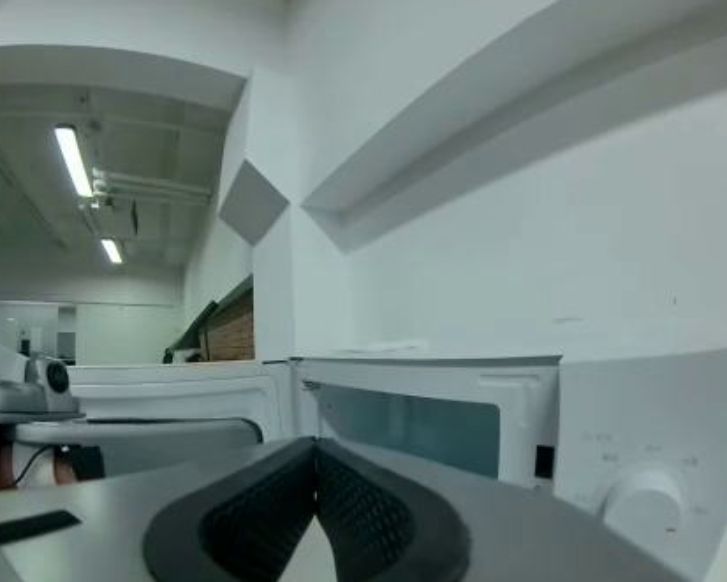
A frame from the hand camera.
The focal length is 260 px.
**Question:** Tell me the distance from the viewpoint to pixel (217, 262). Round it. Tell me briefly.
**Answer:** 80 inches, roughly.

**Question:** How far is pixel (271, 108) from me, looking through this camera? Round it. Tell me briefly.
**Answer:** Around 33 inches.

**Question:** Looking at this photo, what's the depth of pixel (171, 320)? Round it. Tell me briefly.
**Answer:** Looks like 188 inches.

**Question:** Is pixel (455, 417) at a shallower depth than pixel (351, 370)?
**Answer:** no

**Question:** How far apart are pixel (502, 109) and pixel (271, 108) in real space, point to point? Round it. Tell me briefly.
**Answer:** That's roughly 30 inches.

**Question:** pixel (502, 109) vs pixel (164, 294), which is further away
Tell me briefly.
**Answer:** Pixel (164, 294), it's more distant.

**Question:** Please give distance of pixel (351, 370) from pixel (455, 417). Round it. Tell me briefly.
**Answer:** I get 11 inches.

